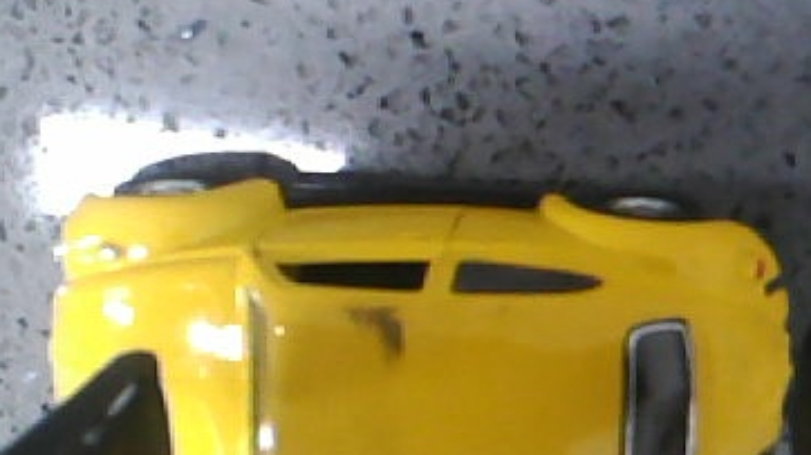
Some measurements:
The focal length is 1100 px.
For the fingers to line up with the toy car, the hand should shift 0.010 m to the left.
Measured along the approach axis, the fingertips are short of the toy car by 0.016 m.
